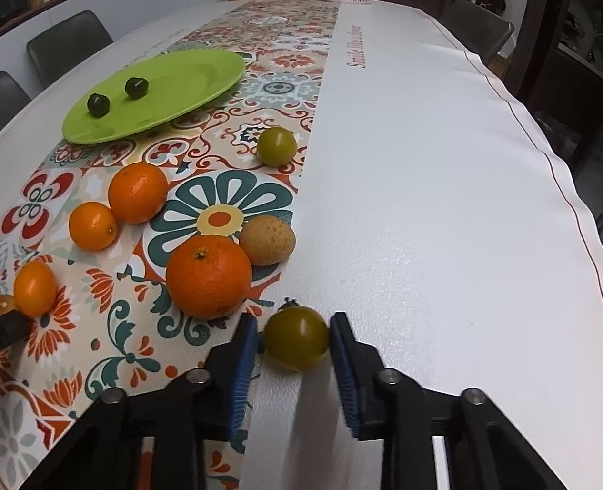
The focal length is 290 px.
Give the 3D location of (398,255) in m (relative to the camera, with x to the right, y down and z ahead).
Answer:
(0.055, 0.006, 0.161)

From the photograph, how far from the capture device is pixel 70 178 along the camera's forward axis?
20.0cm

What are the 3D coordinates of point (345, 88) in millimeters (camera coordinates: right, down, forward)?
(47, -164, 277)

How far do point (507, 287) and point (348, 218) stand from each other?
0.112 meters

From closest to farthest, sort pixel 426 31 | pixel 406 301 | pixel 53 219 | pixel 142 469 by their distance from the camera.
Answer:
pixel 142 469 → pixel 406 301 → pixel 53 219 → pixel 426 31

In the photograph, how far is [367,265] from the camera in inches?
6.19

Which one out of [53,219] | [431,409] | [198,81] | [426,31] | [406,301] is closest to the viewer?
[431,409]

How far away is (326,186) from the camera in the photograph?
190 mm

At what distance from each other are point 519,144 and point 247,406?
0.346 m

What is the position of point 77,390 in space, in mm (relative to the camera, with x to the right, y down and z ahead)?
(-118, 78, 108)

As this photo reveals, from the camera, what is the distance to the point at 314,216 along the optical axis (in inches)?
6.90

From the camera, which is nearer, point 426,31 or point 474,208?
point 474,208

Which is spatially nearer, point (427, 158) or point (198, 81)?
point (427, 158)

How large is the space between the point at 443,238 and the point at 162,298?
168 millimetres

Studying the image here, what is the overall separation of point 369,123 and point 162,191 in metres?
0.180

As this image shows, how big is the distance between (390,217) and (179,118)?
210 millimetres

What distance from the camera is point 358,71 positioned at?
308 mm

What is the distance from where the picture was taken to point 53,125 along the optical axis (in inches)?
10.61

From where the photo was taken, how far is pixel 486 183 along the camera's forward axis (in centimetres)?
20.1

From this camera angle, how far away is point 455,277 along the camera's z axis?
0.153 m

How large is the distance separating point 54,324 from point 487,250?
27.7 cm

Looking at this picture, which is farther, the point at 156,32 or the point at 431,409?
the point at 156,32

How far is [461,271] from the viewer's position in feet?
0.510
